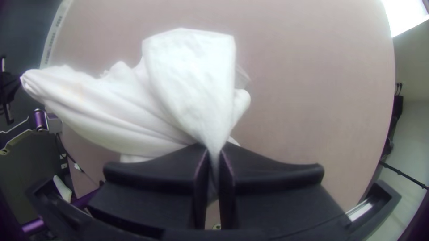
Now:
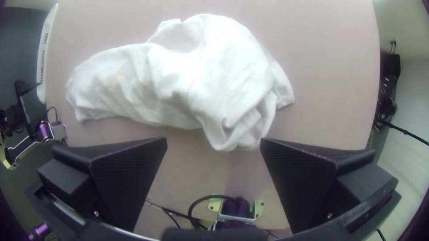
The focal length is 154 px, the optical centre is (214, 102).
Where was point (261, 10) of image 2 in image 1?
[300, 53]
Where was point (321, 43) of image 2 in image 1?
[346, 95]
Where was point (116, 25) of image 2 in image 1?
[138, 31]
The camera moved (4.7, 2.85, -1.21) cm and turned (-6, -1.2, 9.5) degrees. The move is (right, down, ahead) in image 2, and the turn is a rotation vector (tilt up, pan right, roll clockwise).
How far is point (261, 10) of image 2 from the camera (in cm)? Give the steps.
Same point in image 1: (300, 53)
Lens distortion: too large to triangulate
Depth ≈ 20.3 cm
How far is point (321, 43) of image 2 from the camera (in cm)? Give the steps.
Same point in image 1: (346, 95)
Lens distortion: too large to triangulate
Depth ≈ 19.1 cm
